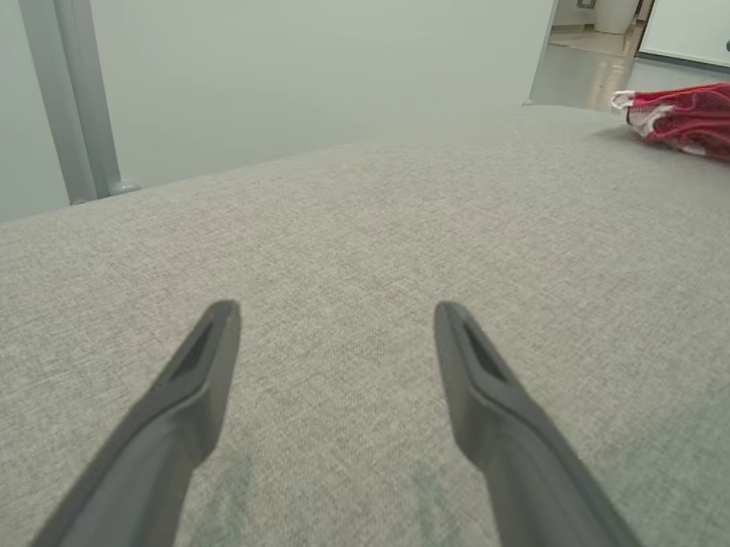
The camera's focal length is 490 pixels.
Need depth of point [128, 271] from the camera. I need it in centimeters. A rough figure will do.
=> I'd estimate 19cm.
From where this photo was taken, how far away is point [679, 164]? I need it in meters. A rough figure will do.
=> I'd say 0.39m.
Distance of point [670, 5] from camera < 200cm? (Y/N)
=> N
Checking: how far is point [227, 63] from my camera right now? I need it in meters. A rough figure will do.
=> About 0.63m.
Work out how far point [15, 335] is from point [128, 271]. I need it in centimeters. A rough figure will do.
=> 5cm or so.
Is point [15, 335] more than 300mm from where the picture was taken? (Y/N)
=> N
